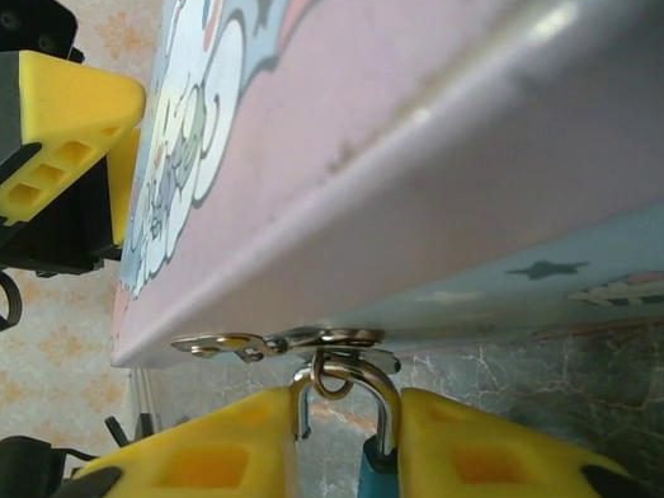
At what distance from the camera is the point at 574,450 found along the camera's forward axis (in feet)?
0.225

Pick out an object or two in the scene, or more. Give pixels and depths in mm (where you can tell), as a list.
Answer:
- tin [484, 116]: 22 mm
- padlock [376, 493]: 93 mm
- metal hasp [278, 341]

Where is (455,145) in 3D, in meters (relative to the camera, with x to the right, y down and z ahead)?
(0.006, -0.005, 0.024)

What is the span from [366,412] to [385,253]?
0.129 meters

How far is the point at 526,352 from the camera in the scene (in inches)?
4.10

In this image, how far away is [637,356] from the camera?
0.083 metres

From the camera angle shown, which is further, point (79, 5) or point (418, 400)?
point (79, 5)

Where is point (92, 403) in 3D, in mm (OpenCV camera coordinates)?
(-343, 220, 728)

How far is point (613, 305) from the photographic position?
0.209 feet

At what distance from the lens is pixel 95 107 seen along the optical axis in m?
0.164

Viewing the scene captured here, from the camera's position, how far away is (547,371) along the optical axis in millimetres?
99

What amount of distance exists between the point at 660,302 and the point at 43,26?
10.46 inches

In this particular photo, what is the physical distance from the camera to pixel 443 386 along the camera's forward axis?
12.6 cm

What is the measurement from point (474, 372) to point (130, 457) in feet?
0.254

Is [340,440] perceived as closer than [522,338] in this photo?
No

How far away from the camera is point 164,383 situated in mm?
487

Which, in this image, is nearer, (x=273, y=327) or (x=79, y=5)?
(x=273, y=327)

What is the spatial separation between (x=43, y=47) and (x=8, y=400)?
0.619 meters
